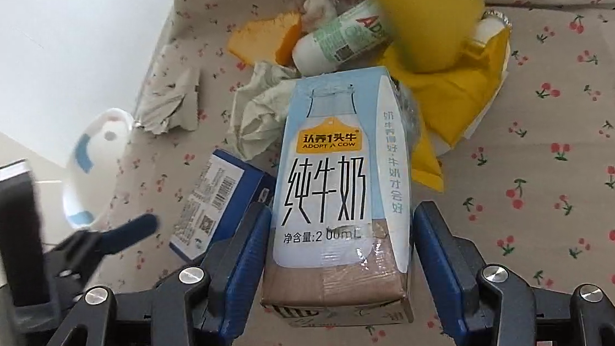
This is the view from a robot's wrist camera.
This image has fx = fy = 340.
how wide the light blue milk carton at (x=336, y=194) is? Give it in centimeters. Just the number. 4.9
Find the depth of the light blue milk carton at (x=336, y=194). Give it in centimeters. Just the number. 11.5
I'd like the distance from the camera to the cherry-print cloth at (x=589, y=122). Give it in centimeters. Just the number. 18.5
